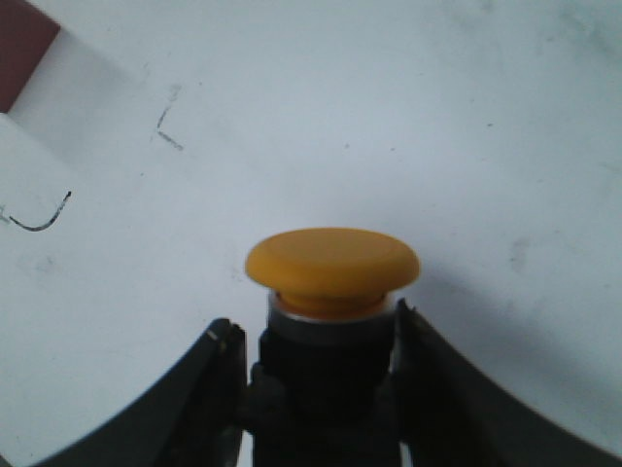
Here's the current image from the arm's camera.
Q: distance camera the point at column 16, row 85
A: Maybe 25.5 cm.
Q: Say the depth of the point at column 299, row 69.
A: The point at column 299, row 69 sits about 23.0 cm away.
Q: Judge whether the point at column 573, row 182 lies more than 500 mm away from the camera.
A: no
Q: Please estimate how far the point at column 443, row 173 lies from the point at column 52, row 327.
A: Just about 21.3 cm.
